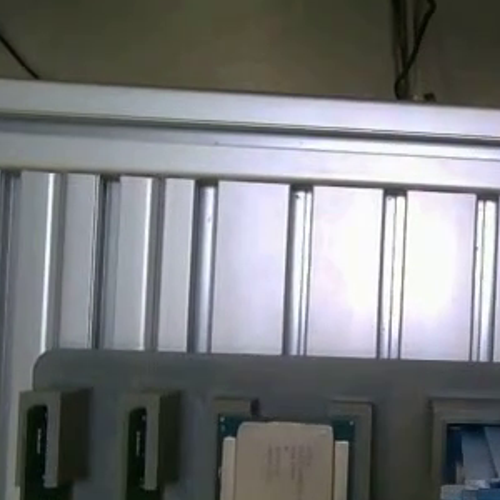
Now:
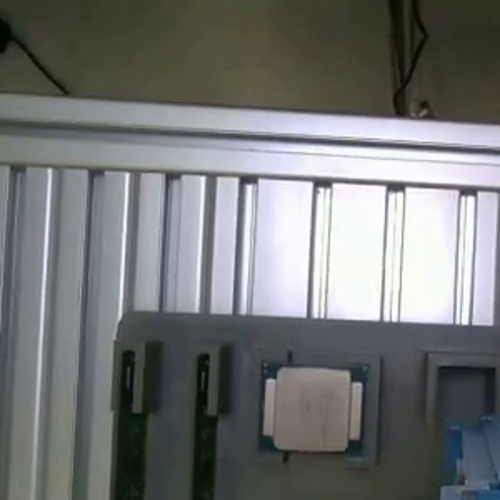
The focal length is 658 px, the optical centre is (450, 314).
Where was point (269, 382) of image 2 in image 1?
[227, 441]
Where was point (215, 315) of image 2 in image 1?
[164, 354]
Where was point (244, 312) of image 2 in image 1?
[201, 349]
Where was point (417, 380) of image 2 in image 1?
[420, 437]
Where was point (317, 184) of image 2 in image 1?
[295, 187]
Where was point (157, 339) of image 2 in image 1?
[85, 386]
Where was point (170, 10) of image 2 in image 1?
[159, 0]
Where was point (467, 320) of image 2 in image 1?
[486, 357]
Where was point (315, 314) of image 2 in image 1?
[293, 350]
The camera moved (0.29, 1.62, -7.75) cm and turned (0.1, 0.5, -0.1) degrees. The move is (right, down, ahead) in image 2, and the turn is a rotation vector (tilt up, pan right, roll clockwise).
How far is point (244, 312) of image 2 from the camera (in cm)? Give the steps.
In image 1: (201, 349)
Lens distortion: small
With the camera's turn undone = (201, 349) rotated by (-0.1, -0.5, 0.1) degrees = (194, 350)
Disparity in x = 194 − 244 = -50 px
Pixels from centre = 194 − 450 = -256 px
Depth = (focal length × move right − pixels from centre × move ahead) ÷ disparity = (658 × 0.29 − (-256) × (-7.75)) ÷ (-50) = (190.82 − 1984) ÷ (-50) = -1793.18 ÷ (-50) = 35.9 cm
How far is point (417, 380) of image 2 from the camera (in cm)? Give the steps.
In image 1: (420, 437)
Lens distortion: small
With the camera's turn undone = (420, 437) rotated by (-0.1, -0.5, 0.1) degrees = (414, 438)
Disparity in y = 438 − 380 = 58 px
Pixels from centre = 438 − 314 = 124 px
Depth = (focal length × move down − pixels from centre × move ahead) ÷ disparity = (658 × 1.62 − 124 × (-7.75)) ÷ 58 = (1065.96 − (-961)) ÷ 58 = 2026.96 ÷ 58 = 34.9 cm
